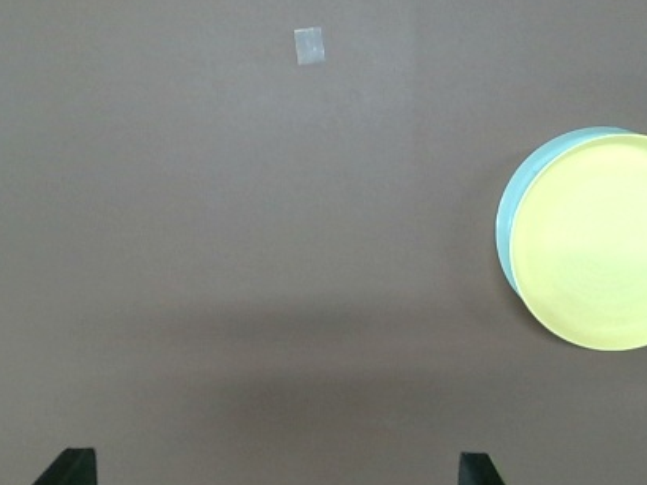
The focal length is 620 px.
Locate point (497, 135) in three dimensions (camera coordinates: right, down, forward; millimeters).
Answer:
(152, -94, 535)

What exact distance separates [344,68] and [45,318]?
352 millimetres

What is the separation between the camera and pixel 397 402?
567 mm

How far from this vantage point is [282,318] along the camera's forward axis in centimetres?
55.7

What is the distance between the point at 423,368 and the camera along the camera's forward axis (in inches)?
22.17

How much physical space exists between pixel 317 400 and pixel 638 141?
0.356 metres

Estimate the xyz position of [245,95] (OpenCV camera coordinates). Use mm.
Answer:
(-67, -128, 530)

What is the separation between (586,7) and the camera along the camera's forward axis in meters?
0.518

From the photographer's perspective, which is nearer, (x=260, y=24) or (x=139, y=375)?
(x=260, y=24)

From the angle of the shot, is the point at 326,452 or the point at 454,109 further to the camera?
the point at 326,452

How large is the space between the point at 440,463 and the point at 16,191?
0.460 metres

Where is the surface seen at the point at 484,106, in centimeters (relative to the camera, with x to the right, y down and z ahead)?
(14.0, -11.8, 53.1)

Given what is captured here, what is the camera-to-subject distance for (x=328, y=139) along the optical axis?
0.535m

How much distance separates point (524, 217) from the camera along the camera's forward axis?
52.1 centimetres

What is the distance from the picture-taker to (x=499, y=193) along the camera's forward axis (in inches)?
21.38

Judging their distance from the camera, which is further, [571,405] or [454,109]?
[571,405]

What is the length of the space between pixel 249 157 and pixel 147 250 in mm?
124

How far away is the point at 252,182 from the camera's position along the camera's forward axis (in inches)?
21.27

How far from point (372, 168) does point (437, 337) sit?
16.5 cm

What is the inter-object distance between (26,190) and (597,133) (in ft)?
1.651

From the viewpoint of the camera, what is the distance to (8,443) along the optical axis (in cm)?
57.6
